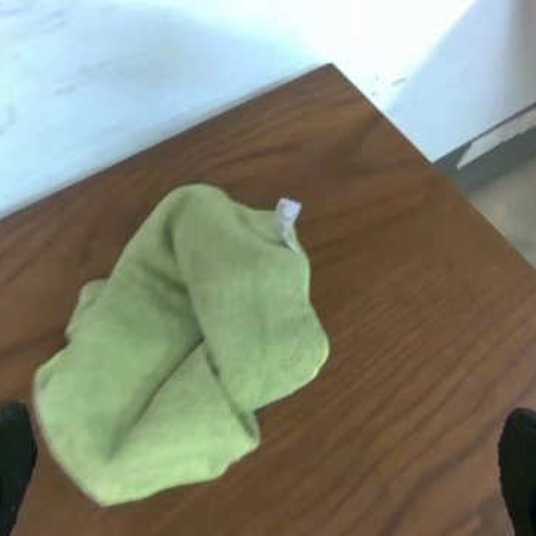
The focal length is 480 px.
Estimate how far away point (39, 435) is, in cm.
28.5
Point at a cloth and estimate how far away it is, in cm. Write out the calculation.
Pixel: (198, 343)
Edges: (71, 476), (291, 231)
Apparent size = √((291 − 71)² + (476 − 231)²) = 329 px
True size ≈ 19.0 cm
Depth = focal length × true size ÷ apparent size = 480 × 19.0 ÷ 329 = 27.7 cm
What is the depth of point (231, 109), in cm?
40.3
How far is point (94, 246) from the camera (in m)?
0.341
